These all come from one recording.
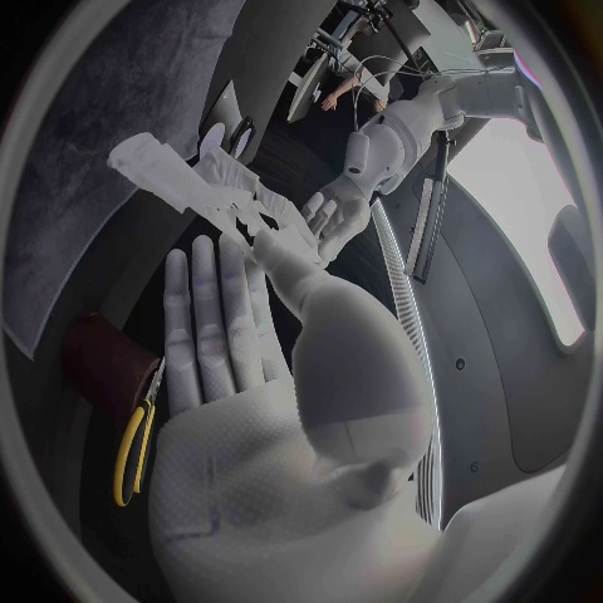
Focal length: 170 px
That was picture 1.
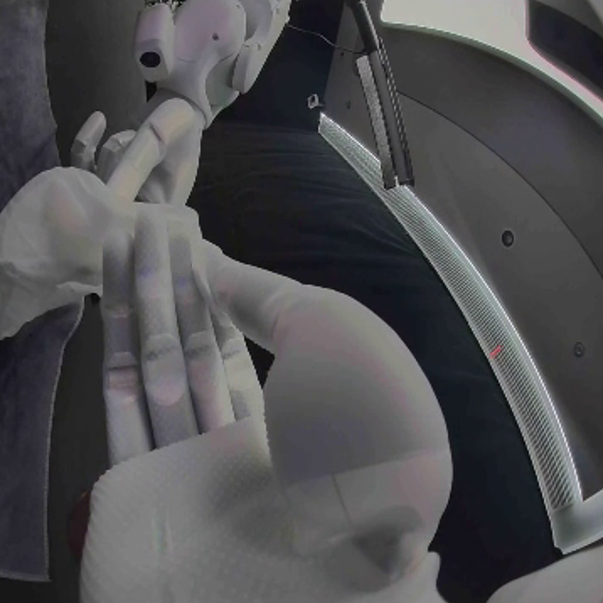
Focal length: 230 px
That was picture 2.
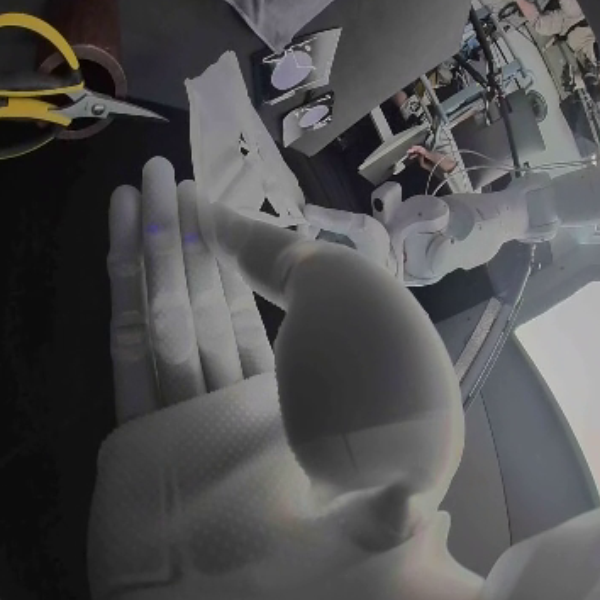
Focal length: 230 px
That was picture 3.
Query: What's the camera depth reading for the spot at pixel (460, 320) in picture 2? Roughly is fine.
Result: 1.3 meters.
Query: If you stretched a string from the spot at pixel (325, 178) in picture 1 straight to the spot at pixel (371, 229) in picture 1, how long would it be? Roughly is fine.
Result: 0.8 meters.
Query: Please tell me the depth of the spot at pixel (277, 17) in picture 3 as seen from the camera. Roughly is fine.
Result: 0.2 meters.
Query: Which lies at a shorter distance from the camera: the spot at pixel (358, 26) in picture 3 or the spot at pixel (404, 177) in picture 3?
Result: The spot at pixel (358, 26) in picture 3.
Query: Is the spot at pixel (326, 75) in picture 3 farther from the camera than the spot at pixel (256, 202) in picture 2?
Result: No.
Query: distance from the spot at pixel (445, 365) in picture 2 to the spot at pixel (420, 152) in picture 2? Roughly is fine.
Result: 1.2 meters.
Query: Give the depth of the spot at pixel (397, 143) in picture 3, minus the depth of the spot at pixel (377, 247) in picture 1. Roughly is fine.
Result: -0.6 meters.
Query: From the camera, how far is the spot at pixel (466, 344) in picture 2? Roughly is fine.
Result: 1.2 meters.
